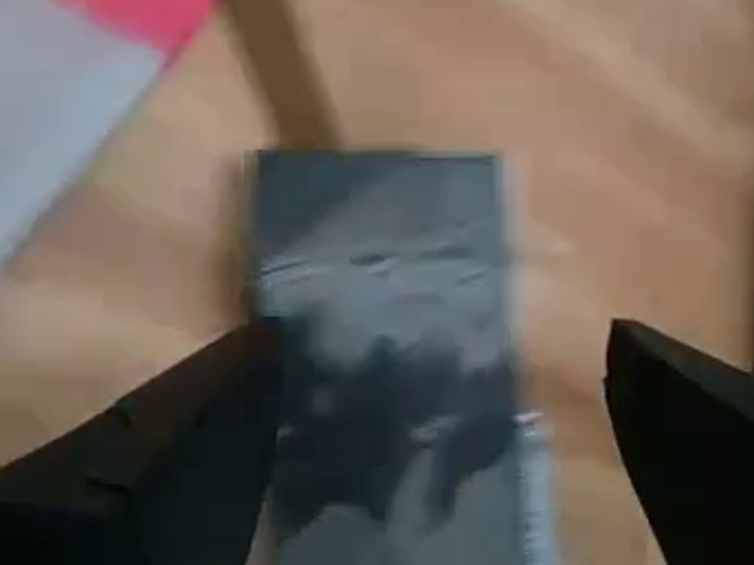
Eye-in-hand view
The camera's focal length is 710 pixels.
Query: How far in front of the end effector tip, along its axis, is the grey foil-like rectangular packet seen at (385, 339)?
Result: About 3.5 centimeters
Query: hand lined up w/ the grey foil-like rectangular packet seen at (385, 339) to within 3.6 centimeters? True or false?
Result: True
